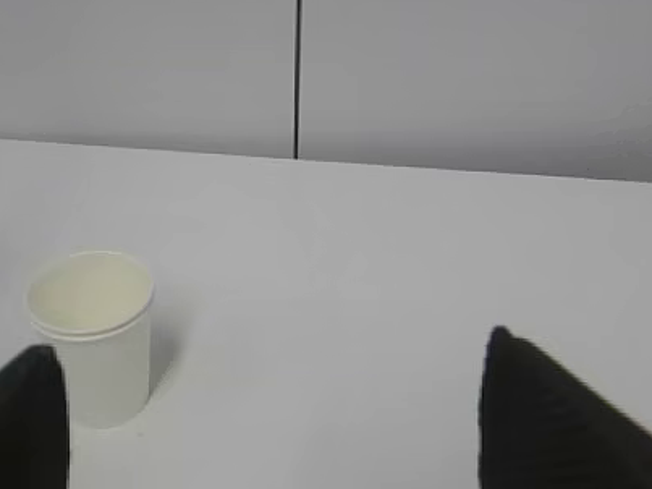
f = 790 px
Estimate the camera's range to the spot at pixel x=405, y=162. Reply in plain English.
Close to 30.6 inches.

The spot at pixel x=308, y=127 and the spot at pixel x=405, y=162: distance? Reply in plain English.
approx 4.0 inches

What's the spatial distance between the spot at pixel x=592, y=83 and the spot at pixel x=203, y=455? Reply in plain English.
Close to 19.0 inches.

From the spot at pixel x=544, y=59, how far is the spot at pixel x=73, y=162? Reply in plain English.
Best guess: 17.1 inches.

From where this photo was taken, how far away is the spot at pixel x=203, y=455? Reply in plain English.
I'd say 18.4 inches.

the depth at the spot at pixel x=146, y=33? Reply in plain English.
It's about 27.7 inches away.

